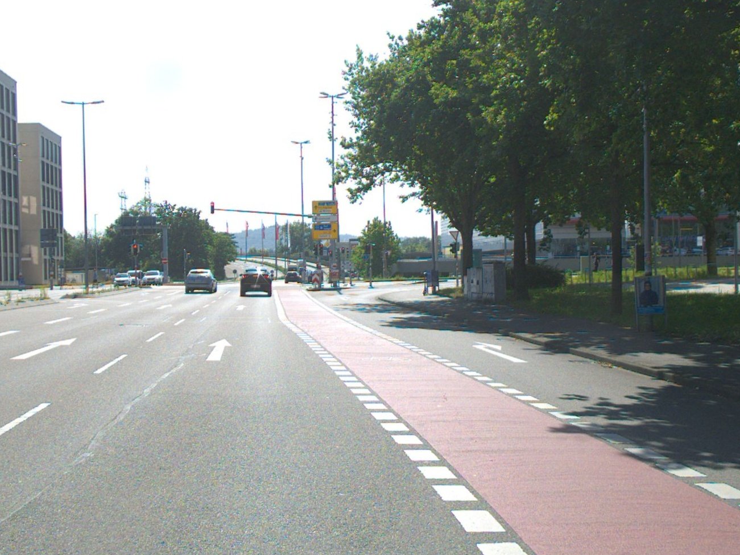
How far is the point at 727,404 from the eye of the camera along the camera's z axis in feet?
36.7

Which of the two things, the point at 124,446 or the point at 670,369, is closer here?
the point at 124,446

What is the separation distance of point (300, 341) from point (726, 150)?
926 cm

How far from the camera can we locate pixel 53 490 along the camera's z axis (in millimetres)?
6321

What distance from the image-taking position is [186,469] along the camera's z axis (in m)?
7.08

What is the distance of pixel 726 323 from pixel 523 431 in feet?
46.0

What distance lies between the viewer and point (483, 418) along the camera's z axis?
386 inches

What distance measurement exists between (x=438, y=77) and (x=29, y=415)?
87.2 feet

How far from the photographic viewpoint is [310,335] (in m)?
21.9

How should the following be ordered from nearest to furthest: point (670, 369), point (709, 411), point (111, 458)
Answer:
1. point (111, 458)
2. point (709, 411)
3. point (670, 369)

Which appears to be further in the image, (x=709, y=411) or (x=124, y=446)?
(x=709, y=411)

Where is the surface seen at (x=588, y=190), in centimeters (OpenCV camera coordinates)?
(769, -293, 3270)

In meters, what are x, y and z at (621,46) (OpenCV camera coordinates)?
(3.56, -3.12, 13.13)

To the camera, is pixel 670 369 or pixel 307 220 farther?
pixel 307 220

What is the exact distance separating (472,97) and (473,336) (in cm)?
1031

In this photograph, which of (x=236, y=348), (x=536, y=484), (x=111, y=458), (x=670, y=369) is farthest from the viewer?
(x=236, y=348)

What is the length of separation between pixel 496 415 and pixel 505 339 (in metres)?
11.7

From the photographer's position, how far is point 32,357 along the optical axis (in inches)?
615

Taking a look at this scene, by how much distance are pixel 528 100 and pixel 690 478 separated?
2174cm

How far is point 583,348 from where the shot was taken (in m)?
17.8

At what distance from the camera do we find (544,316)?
1120 inches

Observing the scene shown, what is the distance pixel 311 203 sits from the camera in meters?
69.5

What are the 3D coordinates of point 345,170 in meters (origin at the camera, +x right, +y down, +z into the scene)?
(-1.17, -4.92, 44.12)
